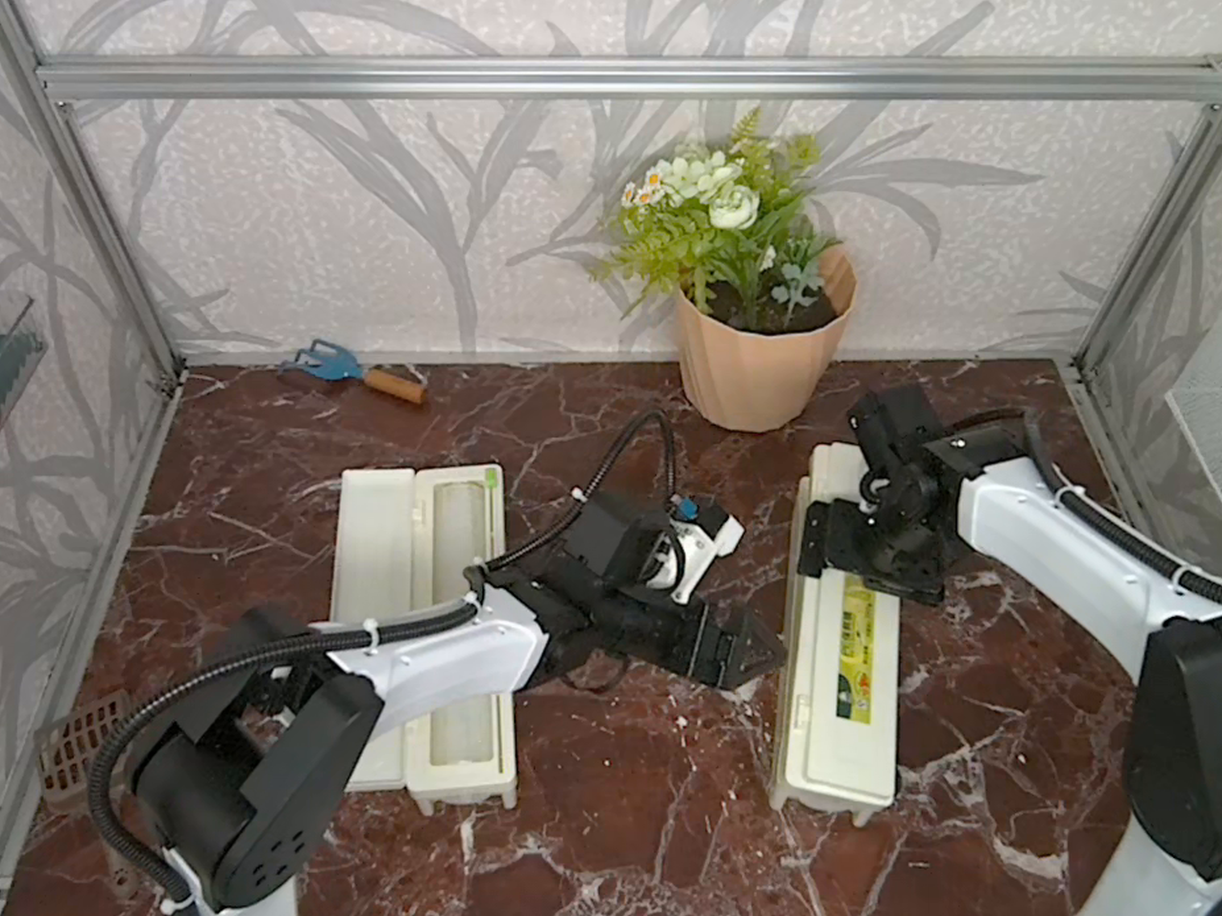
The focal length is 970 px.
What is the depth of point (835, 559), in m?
0.829
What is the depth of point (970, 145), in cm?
105.1
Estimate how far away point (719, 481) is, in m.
1.110
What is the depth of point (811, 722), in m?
0.825
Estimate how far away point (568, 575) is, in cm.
73.2
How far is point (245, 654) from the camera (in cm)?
47.5
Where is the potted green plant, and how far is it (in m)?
(724, 226), 0.941 m
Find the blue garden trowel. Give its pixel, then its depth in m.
(319, 359), 1.244 m
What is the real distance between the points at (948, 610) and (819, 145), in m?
0.509
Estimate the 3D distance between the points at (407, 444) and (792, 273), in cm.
48.4
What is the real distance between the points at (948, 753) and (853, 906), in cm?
17.5
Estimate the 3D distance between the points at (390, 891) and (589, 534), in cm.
37.5
